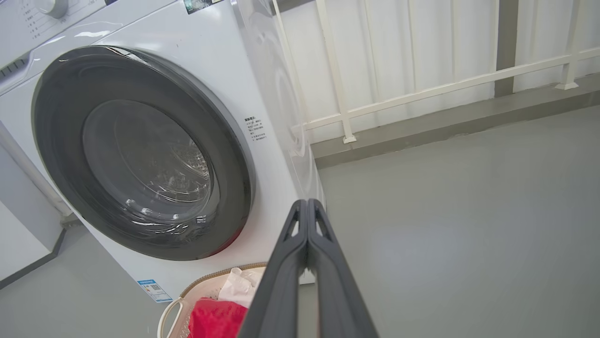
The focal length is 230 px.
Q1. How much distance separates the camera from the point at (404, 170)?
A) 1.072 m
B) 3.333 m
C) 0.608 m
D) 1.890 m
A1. A

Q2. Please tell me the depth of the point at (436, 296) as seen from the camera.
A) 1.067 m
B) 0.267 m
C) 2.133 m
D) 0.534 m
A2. D

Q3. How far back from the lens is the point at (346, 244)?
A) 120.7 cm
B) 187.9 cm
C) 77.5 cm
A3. C

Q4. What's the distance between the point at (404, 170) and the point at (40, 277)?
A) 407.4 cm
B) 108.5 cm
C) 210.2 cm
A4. C

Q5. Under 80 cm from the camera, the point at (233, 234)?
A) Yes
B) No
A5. A

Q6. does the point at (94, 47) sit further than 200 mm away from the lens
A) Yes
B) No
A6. A

